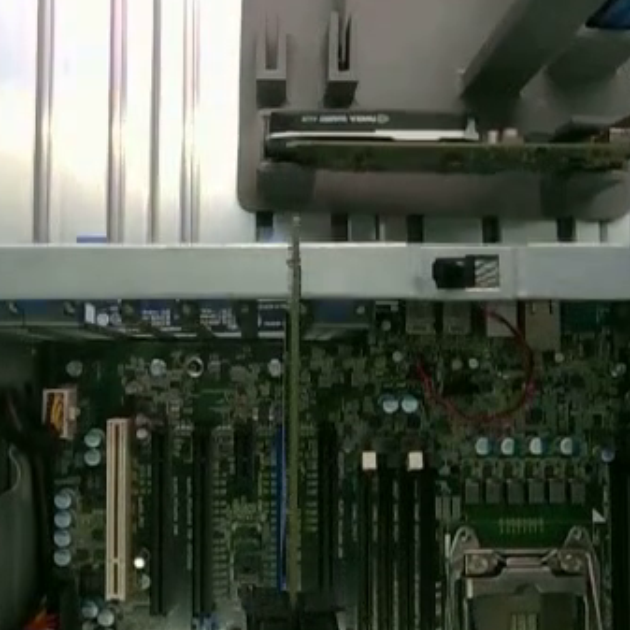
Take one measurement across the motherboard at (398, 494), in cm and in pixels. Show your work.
True size ≈ 27.5 cm
Opposite edges: (51, 475), (609, 506)
Size in the image = √((609 − 51)² + (506 − 475)²) = 559 px
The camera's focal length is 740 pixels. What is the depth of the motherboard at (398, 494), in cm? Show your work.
Distance = focal length × true size / size in the image = 740 × 27.5 / 559 = 36.4 cm
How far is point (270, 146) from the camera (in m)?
0.33
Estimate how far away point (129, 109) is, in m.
0.39
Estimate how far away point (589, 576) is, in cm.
35.4
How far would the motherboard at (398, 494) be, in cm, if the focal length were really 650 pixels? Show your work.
Distance = focal length × true size / size in the image = 650 × 27.5 / 559 = 32.0 cm
